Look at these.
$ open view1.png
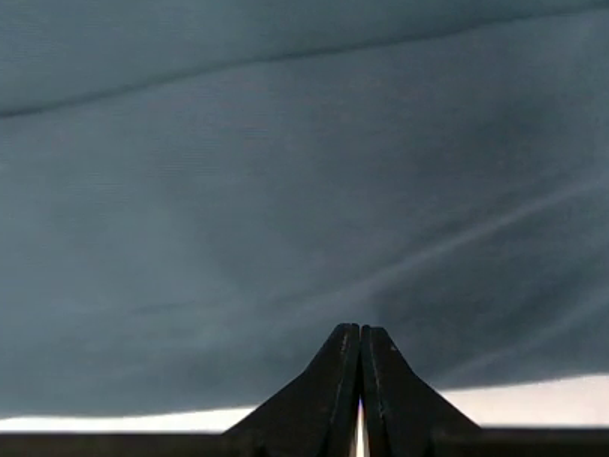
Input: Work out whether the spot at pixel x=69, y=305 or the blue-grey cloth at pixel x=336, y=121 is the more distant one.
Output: spot at pixel x=69, y=305
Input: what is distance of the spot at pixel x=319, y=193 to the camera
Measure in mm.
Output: 142
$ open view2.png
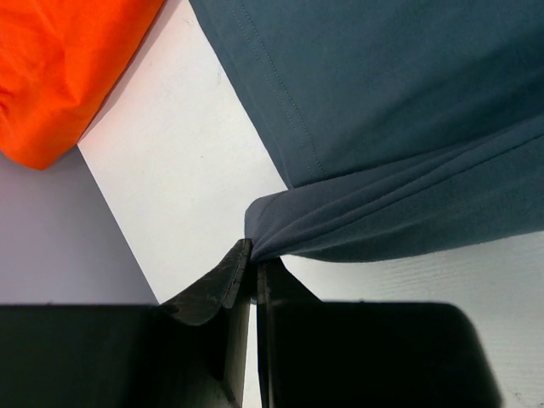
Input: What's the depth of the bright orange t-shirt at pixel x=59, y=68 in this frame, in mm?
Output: 243
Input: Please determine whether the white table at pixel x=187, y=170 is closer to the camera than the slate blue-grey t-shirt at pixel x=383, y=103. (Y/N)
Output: N
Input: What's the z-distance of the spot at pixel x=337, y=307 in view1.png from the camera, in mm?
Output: 161
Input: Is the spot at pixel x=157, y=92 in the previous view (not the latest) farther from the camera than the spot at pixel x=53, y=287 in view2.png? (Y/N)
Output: N
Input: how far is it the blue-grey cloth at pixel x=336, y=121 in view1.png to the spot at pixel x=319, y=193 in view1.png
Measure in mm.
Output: 18
